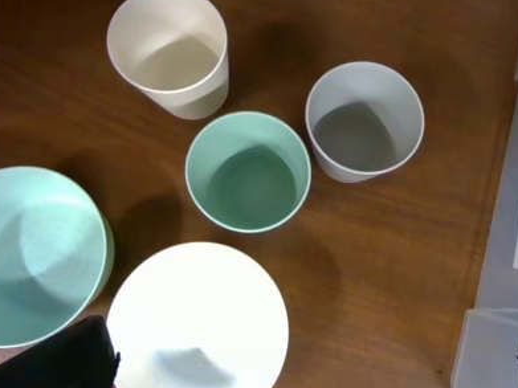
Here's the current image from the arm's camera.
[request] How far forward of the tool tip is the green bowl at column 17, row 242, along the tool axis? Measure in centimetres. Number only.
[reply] 20.4
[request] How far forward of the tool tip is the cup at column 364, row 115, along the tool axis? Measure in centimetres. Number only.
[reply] 26.9
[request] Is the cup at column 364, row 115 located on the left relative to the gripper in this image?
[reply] No
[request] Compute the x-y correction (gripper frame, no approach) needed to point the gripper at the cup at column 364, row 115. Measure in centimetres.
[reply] right by 3.4 / down by 3.1
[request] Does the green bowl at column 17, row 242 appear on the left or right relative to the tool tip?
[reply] left
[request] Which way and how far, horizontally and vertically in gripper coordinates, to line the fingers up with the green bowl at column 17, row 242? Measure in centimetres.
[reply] left by 23.5 / down by 11.2
